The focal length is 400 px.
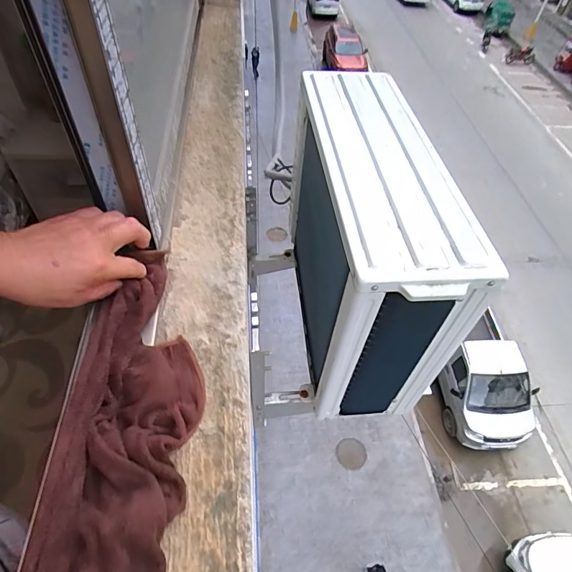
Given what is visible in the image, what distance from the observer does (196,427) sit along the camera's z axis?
14.75 inches

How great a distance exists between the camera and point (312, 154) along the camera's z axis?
1092 millimetres

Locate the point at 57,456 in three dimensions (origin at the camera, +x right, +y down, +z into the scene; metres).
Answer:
(-0.175, 0.131, 0.308)

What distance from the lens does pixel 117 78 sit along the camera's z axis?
0.34 m

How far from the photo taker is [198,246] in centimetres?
52.4

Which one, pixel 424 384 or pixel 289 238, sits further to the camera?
pixel 289 238

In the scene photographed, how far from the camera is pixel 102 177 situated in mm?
415

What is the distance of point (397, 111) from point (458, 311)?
48.5 centimetres

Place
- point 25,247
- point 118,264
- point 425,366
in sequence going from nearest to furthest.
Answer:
point 25,247 < point 118,264 < point 425,366

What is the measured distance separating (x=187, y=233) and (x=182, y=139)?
0.727ft

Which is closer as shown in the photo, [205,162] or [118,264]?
[118,264]

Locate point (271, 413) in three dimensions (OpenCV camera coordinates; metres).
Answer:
(-0.037, 0.335, 1.055)

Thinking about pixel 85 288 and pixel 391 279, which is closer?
pixel 85 288

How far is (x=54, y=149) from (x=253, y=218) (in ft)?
2.52

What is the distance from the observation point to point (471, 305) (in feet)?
2.18

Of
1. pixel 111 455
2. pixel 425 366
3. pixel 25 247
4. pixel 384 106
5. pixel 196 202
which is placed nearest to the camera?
pixel 111 455

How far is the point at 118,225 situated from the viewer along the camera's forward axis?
1.331ft

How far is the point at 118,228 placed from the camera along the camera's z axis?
403mm

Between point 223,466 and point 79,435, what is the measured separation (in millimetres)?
124

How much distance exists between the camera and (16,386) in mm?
1350

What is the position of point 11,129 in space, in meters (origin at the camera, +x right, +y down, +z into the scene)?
(-1.042, -0.594, 1.524)

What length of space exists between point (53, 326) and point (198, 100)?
1136 millimetres

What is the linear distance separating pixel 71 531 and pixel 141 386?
11.7 centimetres
